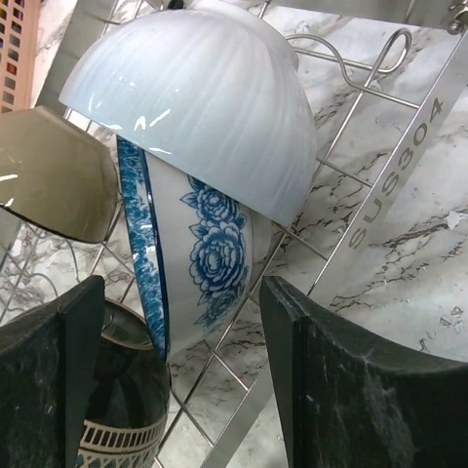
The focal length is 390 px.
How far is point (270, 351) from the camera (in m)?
0.13
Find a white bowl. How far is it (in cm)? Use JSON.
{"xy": [197, 85], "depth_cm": 13.0}
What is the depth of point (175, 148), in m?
0.12
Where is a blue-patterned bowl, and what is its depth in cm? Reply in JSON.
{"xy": [191, 234], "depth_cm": 12.9}
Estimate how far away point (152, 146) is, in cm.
12.4
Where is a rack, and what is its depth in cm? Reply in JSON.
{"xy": [336, 260], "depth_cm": 15.1}
